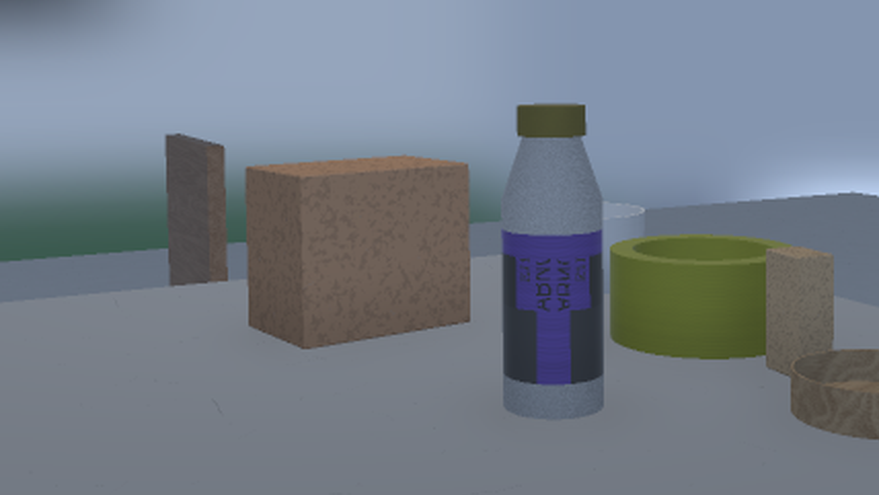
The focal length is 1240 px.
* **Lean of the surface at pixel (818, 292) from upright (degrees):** 0 degrees
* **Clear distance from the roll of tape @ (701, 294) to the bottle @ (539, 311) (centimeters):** 8.0cm
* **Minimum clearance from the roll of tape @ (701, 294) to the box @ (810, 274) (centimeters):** 2.0cm
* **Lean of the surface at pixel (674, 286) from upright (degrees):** 0 degrees
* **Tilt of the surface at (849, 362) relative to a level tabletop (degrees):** 90 degrees
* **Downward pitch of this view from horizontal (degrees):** 9 degrees
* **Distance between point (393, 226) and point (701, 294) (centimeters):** 17.3cm
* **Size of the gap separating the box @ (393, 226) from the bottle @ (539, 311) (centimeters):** 13.7cm
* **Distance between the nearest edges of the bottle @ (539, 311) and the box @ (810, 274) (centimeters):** 9.8cm
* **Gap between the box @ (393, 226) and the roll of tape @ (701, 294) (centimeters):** 8.3cm
